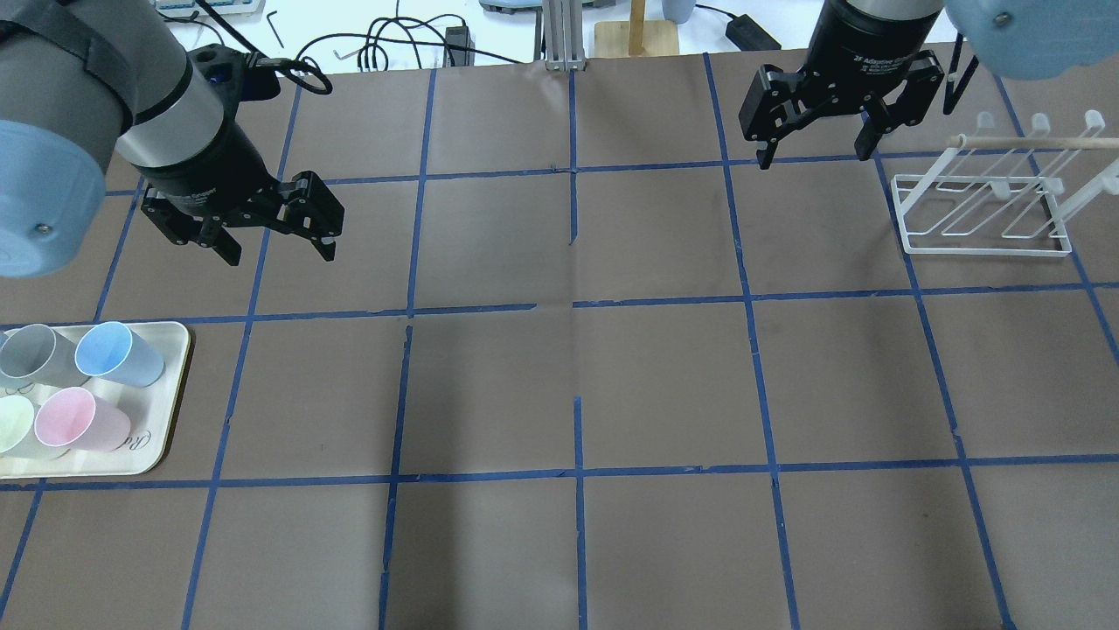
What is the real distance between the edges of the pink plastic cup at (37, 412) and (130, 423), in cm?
10.1
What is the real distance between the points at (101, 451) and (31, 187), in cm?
71.6
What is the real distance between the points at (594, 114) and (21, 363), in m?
0.91
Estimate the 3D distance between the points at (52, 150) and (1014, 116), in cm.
121.0
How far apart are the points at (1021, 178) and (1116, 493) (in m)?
0.46
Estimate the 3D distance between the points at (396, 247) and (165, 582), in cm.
52.9
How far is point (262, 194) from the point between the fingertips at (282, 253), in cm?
11.1
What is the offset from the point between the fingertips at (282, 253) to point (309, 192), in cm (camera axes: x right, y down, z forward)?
6.4, -3.9, -9.4
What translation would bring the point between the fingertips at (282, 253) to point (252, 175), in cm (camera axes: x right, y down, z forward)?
3.2, -4.7, -12.1
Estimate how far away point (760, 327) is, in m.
0.85
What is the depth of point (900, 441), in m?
0.78
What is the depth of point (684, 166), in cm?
97.4
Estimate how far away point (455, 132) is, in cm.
103.4
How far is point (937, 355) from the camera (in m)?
0.83
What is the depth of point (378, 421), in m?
0.83
